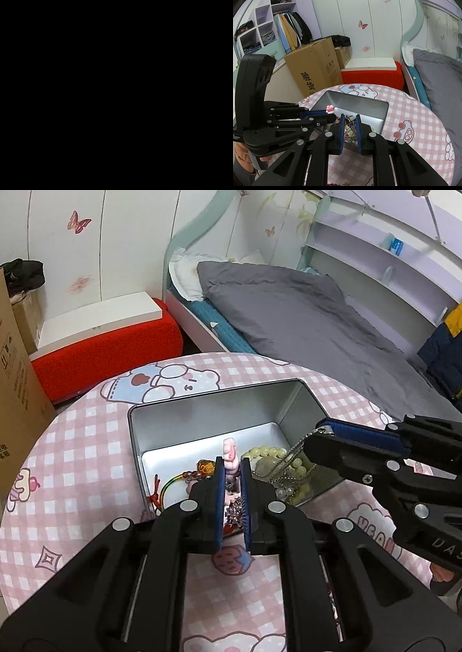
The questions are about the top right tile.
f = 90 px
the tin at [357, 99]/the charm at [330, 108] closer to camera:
charm
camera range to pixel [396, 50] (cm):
105.8
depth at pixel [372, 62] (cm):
110.3
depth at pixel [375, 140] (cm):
6.7
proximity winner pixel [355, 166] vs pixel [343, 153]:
pixel [355, 166]
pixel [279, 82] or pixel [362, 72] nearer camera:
pixel [279, 82]
